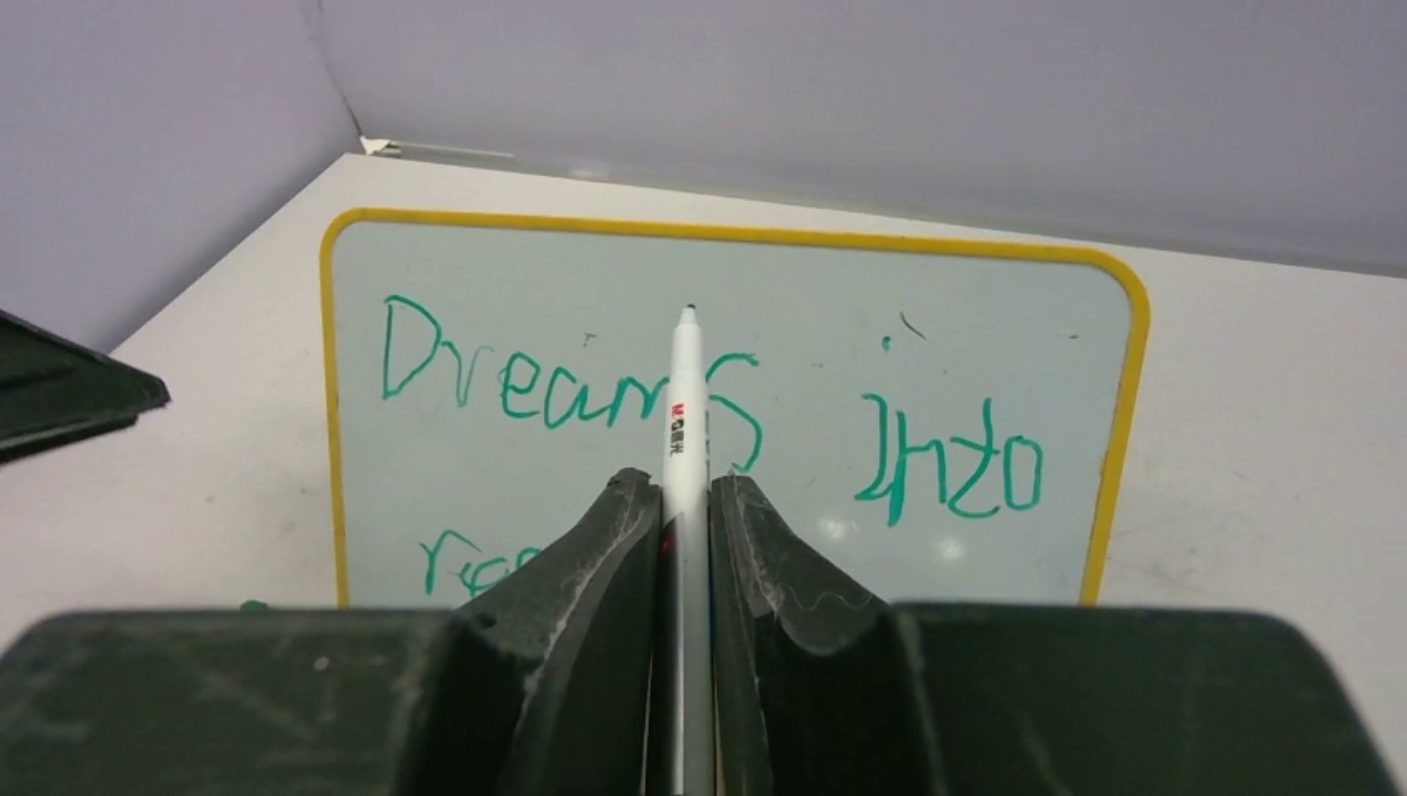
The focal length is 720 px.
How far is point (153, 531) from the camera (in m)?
0.52
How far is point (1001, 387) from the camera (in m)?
0.27
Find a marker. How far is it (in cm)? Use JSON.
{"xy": [681, 680], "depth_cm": 10.8}
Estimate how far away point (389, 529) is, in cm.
35.5
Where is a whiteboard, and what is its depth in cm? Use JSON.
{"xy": [925, 364], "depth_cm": 27.4}
